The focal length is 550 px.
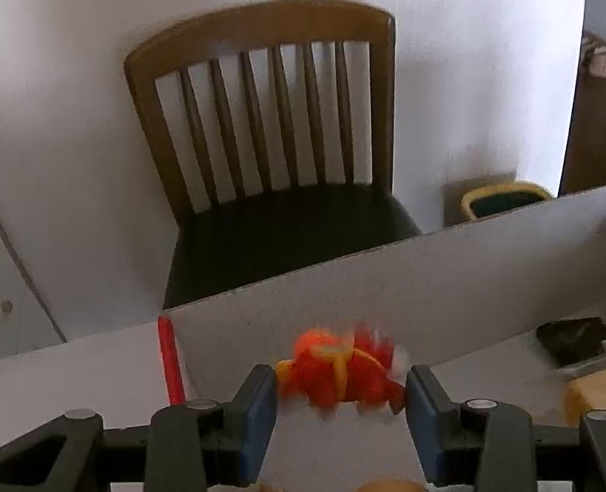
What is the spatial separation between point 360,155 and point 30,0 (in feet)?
2.17

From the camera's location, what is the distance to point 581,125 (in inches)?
78.22

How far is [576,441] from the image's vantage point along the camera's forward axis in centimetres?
8.7

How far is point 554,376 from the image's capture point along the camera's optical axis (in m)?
0.32

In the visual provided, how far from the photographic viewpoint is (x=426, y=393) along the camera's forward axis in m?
0.12

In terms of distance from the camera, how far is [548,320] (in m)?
0.34

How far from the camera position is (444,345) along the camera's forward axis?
0.32 meters

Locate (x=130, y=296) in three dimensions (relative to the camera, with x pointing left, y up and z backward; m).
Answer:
(0.382, -0.111, -1.185)

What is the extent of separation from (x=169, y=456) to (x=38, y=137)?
0.97 meters

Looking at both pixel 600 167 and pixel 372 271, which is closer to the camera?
pixel 372 271

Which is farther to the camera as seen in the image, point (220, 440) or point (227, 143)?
point (227, 143)

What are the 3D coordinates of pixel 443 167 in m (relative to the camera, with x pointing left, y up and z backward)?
(-0.311, 0.175, -1.197)

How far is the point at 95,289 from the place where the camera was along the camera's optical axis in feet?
3.77

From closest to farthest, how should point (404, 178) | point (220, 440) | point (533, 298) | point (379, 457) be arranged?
point (220, 440)
point (379, 457)
point (533, 298)
point (404, 178)

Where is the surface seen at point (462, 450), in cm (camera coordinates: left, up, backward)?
(-2.8, -3.7, -9.3)

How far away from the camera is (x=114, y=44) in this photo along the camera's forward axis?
0.85m

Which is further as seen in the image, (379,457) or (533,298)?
(533,298)

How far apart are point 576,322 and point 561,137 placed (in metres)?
1.07

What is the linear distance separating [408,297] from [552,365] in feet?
0.39

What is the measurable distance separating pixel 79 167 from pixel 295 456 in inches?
32.67

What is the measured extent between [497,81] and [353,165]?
0.38 meters

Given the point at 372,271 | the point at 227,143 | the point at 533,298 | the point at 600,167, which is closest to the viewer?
the point at 372,271

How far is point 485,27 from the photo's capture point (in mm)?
995
